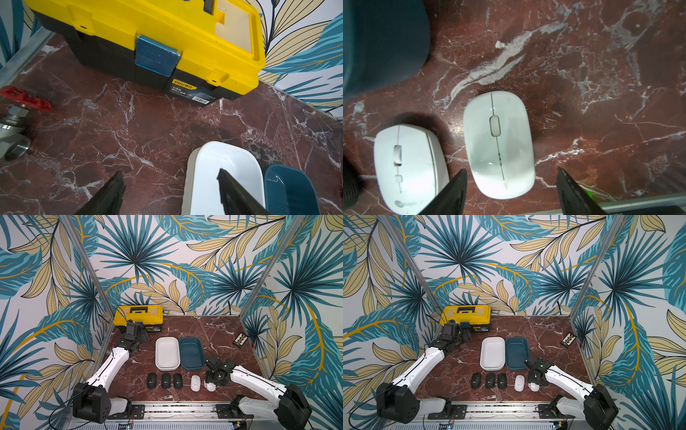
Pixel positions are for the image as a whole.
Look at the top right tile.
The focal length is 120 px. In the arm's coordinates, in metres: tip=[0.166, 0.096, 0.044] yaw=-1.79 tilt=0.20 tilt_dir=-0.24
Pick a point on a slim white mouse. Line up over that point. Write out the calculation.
Slim white mouse: pixel (499, 145)
Spot straight below the gripper: (512, 166)
Error right in the image ~ -0.012 m
Error up in the image ~ 0.018 m
Image right, in the arm's axes = (cos(yaw), sin(yaw)) = (cos(-1.79), sin(-1.79)) = (-0.217, -0.976)
Image up, in the arm's axes = (-sin(yaw), cos(yaw)) = (0.976, -0.217)
Move = error right * image right + error up * image up = -0.012 * (-0.217, -0.976) + 0.018 * (0.976, -0.217) = (0.020, 0.008) m
Goal = tip + move = (0.166, 0.096) + (0.020, 0.008) = (0.186, 0.104) m
Length of the move = sqrt(0.020**2 + 0.008**2) = 0.022 m
Lined up to begin with (within 0.02 m)? 0.022 >= 0.02, so no
